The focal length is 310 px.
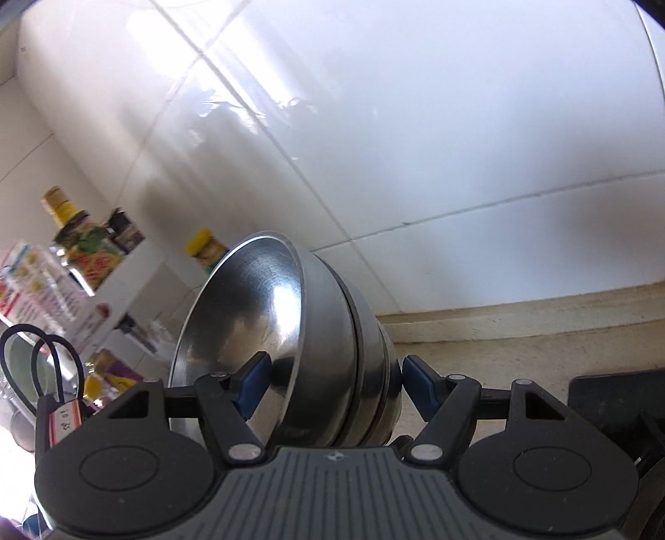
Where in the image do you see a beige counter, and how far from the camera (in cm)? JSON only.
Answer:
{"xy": [520, 332], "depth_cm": 30.7}

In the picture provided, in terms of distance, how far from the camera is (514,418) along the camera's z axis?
65 mm

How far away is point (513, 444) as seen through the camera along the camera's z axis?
55 millimetres

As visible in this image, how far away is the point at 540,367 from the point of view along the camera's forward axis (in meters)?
0.268

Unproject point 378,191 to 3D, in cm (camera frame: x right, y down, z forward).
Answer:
(3.9, -8.7, 27.1)

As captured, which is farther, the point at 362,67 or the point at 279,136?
the point at 279,136

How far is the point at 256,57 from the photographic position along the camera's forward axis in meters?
0.207

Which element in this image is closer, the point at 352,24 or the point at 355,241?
the point at 352,24

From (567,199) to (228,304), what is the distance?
0.261 m

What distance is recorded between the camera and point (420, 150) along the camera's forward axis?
0.223 m

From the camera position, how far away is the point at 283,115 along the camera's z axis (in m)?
0.246

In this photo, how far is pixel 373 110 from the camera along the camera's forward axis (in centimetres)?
21.3

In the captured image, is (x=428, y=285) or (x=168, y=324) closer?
(x=428, y=285)

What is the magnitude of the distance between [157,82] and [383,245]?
1.063ft

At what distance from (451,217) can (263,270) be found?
0.178m

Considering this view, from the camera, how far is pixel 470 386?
8.5 centimetres

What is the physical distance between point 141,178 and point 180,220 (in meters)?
0.100

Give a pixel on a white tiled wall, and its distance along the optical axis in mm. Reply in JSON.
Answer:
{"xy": [374, 125], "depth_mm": 222}

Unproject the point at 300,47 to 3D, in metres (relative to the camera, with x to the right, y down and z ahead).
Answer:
(-0.028, -0.189, 0.190)
